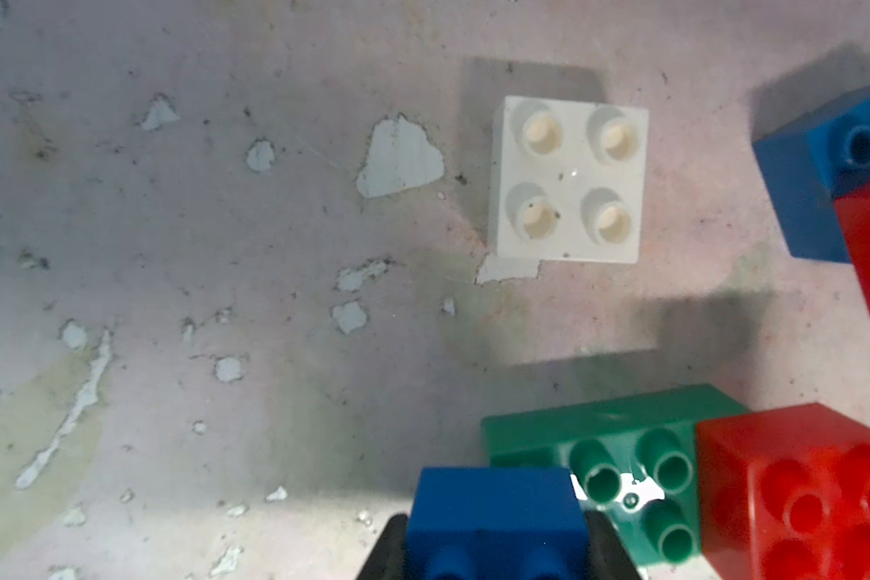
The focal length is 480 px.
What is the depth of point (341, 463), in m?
0.118
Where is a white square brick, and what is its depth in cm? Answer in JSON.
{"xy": [565, 210], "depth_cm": 10.1}
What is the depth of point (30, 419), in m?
0.109
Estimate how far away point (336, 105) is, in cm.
11.1
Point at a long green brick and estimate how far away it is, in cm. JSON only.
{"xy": [622, 441], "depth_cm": 10.7}
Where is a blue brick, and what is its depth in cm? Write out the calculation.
Pixel: (494, 527)
Endpoints: (406, 555), (586, 555)
Span in pixels = 586 - 406 = 180 px
Actual span ≈ 3.0 cm
Depth = focal length * actual span / span in pixels = 480 * 3.0 / 180 = 8.0 cm
